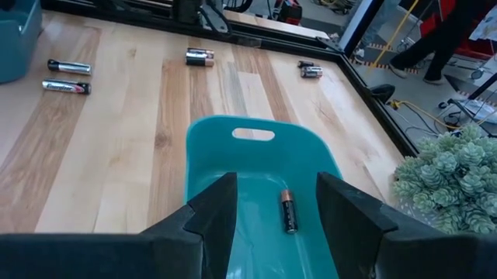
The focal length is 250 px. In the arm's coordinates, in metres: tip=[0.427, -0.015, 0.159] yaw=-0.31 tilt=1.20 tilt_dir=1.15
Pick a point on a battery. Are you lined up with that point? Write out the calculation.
Battery: pixel (52, 84)
Going straight down, the gripper lands: below the image
Error right in the image: about -0.229 m
Error up in the image: about 0.205 m
Image right, in the arm's axes = (cos(yaw), sin(yaw)) = (cos(-0.31), sin(-0.31)) = (0.952, -0.305)
Image up, in the arm's axes = (-sin(yaw), cos(yaw)) = (0.305, 0.952)
Move = error right * image right + error up * image up = -0.229 * (0.952, -0.305) + 0.205 * (0.305, 0.952) = (-0.155, 0.265) m
Goal = tip + move = (0.427, -0.015) + (-0.155, 0.265) = (0.272, 0.250) m
Distance to move = sqrt((-0.155)^2 + 0.265^2) = 0.307 m
Lined up (within 0.02 m)? 0.307 >= 0.02, so no
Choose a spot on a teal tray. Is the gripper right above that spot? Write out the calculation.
Teal tray: pixel (276, 163)
Going straight down, the gripper lands: below the image
Error right in the image: about 0.054 m
Error up in the image: about 0.136 m
Image right, in the arm's axes = (cos(yaw), sin(yaw)) = (cos(-0.31), sin(-0.31)) = (0.952, -0.305)
Image up, in the arm's axes = (-sin(yaw), cos(yaw)) = (0.305, 0.952)
Move = error right * image right + error up * image up = 0.054 * (0.952, -0.305) + 0.136 * (0.305, 0.952) = (0.093, 0.113) m
Goal = tip + move = (0.427, -0.015) + (0.093, 0.113) = (0.520, 0.098) m
Distance to move = sqrt(0.093^2 + 0.113^2) = 0.146 m
Lined up (within 0.02 m)? 0.146 >= 0.02, so no
